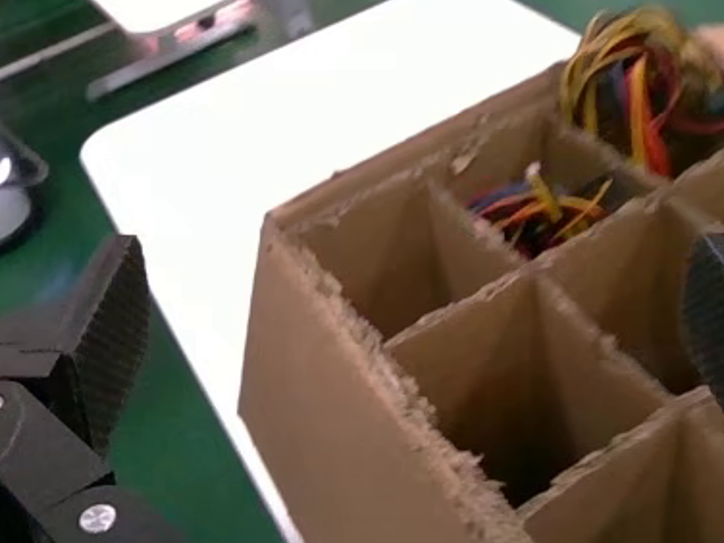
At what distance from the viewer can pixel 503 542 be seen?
30.0cm

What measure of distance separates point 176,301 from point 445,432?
44.2cm

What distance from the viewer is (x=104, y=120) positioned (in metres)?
2.25

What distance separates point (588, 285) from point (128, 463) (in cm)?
122.7

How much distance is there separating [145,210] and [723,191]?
642 millimetres

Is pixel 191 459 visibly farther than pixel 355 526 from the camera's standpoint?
Yes

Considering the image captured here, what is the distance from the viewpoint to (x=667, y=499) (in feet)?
1.24

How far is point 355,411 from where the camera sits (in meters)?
0.38

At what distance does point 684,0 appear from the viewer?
7.130 feet

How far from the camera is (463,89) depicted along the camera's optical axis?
0.97 m

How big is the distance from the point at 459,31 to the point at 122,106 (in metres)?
1.46

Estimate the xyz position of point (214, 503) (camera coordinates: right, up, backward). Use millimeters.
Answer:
(-241, -377, -1396)

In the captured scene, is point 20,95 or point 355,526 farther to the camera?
point 20,95

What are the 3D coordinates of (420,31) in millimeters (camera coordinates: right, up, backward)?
(76, 313, -1079)

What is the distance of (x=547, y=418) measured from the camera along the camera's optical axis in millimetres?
441

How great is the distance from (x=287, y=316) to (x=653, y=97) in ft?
0.78

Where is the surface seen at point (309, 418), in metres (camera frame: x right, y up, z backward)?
(-0.026, -0.072, -0.422)

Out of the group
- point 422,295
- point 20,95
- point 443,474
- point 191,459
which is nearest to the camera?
point 443,474

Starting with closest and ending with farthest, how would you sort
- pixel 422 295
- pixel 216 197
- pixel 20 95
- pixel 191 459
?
pixel 422 295 → pixel 216 197 → pixel 191 459 → pixel 20 95

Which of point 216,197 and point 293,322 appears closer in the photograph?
point 293,322

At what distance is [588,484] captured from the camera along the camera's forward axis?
1.104ft

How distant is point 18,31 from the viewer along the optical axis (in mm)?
2766

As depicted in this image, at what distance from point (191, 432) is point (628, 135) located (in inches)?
46.74
